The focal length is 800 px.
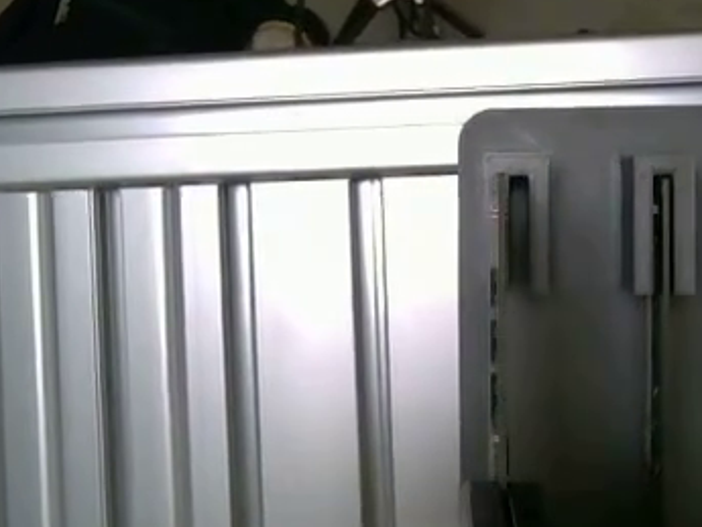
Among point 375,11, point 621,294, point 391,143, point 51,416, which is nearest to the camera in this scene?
point 621,294

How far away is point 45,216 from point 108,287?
30 mm

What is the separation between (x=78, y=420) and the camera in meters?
0.258

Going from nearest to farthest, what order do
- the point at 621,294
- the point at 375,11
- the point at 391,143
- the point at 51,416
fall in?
the point at 621,294 → the point at 391,143 → the point at 51,416 → the point at 375,11

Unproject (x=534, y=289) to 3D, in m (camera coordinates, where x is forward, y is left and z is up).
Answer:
(0.204, -0.047, -0.007)

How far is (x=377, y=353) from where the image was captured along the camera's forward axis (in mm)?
239

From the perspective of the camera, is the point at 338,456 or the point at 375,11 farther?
the point at 375,11

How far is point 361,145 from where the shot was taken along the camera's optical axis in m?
0.236

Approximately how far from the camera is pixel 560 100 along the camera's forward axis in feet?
0.739

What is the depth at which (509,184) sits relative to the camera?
205 millimetres

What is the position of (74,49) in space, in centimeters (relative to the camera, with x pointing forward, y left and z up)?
(90.9, 30.5, 23.8)

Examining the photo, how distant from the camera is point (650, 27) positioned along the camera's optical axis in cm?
101.9

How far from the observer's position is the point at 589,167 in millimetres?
213

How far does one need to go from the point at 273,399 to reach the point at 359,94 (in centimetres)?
9.4

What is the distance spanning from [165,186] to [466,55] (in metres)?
0.099

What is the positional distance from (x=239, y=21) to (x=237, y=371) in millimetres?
819

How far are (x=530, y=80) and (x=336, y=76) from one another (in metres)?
0.057

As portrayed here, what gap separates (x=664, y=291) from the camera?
7.53 inches

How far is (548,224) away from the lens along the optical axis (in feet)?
0.662

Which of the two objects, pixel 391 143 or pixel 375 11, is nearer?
pixel 391 143

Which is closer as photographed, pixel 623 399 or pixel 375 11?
pixel 623 399

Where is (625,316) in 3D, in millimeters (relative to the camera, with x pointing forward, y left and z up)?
(214, -75, -15)

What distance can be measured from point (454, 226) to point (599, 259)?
0.043 metres
